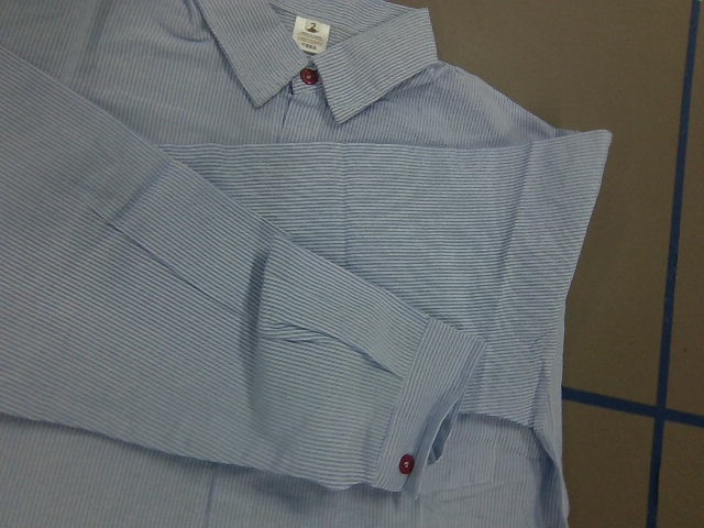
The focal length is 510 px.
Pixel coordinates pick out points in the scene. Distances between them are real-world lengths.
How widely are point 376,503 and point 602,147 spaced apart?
0.30 meters

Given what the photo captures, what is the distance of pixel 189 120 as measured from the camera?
347 mm

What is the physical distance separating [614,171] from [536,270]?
0.435 ft

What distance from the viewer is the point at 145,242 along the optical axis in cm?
32.7

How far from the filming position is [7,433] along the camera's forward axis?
0.952 ft

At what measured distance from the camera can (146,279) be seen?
0.33 meters

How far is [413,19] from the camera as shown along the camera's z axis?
1.285 ft

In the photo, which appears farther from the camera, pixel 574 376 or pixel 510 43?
pixel 510 43

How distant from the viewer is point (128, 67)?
34.3 centimetres

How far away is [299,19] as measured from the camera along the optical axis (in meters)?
0.38

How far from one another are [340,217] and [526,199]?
0.487 feet

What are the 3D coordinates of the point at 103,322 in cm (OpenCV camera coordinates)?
(-15.2, 3.4, 31.3)

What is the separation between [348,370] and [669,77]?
401 mm

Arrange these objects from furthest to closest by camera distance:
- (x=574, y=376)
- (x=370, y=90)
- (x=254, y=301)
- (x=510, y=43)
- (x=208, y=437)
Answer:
1. (x=510, y=43)
2. (x=574, y=376)
3. (x=370, y=90)
4. (x=254, y=301)
5. (x=208, y=437)

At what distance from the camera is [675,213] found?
0.45 m

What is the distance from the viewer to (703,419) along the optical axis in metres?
0.43

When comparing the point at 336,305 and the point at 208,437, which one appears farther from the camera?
the point at 336,305

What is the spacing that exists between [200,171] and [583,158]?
277 millimetres

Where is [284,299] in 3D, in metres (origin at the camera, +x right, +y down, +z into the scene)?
(-0.046, 0.022, 0.343)

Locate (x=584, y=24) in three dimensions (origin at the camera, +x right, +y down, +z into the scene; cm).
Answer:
(20.5, -21.4, 45.0)

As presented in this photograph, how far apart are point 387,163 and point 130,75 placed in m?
0.19

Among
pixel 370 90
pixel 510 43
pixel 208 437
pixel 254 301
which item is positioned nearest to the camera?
pixel 208 437

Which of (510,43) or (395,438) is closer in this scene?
(395,438)
